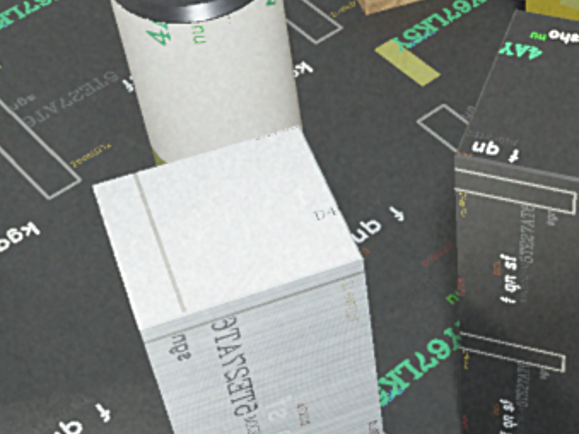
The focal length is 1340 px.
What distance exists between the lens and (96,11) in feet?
2.344

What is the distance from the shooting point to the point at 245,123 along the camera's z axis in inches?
22.00

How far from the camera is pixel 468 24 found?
678 mm

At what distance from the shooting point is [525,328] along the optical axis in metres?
0.430

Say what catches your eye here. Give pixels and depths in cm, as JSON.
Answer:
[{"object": "can", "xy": [204, 33], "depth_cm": 52.0}, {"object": "box", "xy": [251, 323], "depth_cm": 42.3}]

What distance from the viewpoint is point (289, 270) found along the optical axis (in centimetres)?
41.6

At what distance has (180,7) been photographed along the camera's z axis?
0.516 m

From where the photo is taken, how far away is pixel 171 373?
427 mm

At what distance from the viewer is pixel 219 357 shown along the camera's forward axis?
42.9 cm
